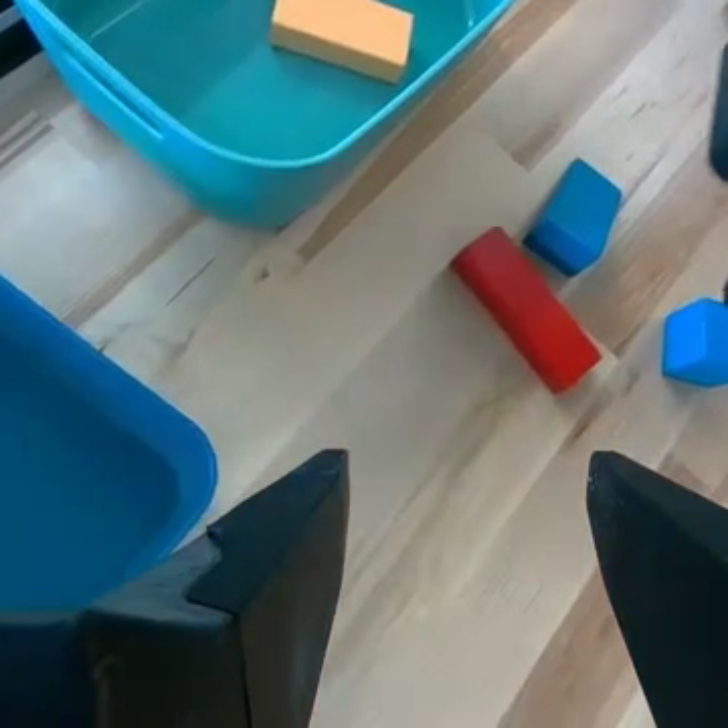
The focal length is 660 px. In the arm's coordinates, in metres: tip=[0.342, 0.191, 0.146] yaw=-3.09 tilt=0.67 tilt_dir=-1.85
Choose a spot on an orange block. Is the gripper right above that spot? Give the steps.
Orange block: pixel (342, 31)
Going straight down, the gripper lands at: (346, 527)
Gap right in the picture ≈ -0.013 m
Gap up in the picture ≈ 0.210 m
Picture right, in the arm's axes = (cos(yaw), sin(yaw)) = (cos(-3.09), sin(-3.09)) = (-0.999, -0.052)
Picture up, in the arm's axes = (-sin(yaw), cos(yaw)) = (0.052, -0.999)
Move = gap right * picture right + gap up * picture up = -0.013 * (-0.999, -0.052) + 0.210 * (0.052, -0.999) = (0.024, -0.209) m
New position = tip + move = (0.342, 0.191) + (0.024, -0.209) = (0.366, -0.018) m
Distance to move = sqrt(0.024^2 + (-0.209)^2) = 0.210 m
Lined up (within 0.02 m)? 0.210 >= 0.02, so no
